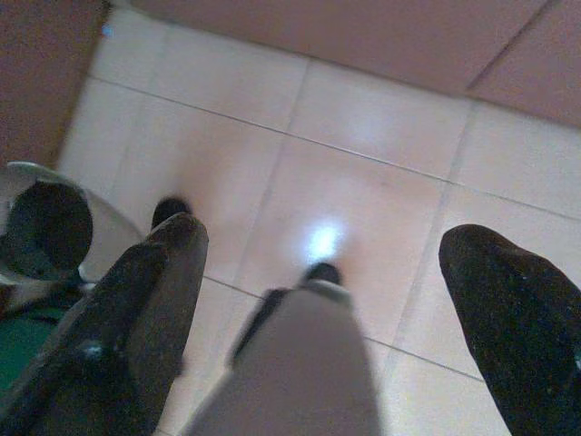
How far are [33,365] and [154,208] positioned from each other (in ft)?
2.221

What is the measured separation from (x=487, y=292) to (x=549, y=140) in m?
0.663

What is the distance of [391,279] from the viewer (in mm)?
624

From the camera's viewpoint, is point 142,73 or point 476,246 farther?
point 142,73

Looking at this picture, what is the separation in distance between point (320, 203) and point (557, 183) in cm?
39.1

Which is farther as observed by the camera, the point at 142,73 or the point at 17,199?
the point at 142,73

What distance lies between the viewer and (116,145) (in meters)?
0.718

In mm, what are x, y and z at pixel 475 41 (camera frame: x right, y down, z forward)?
(221, -203, 437)

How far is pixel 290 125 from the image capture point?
26.05 inches

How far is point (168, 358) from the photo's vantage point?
0.075m

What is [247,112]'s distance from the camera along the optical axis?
0.663 metres

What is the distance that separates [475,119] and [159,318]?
2.206 ft

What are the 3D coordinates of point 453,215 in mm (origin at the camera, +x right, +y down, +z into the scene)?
(276, 8, 619)

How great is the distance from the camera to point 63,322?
6.1 cm

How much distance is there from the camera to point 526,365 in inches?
2.63

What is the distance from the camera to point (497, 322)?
7.5cm

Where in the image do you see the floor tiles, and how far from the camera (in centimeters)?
[363, 119], 63.9 centimeters

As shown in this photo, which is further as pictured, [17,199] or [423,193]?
[423,193]
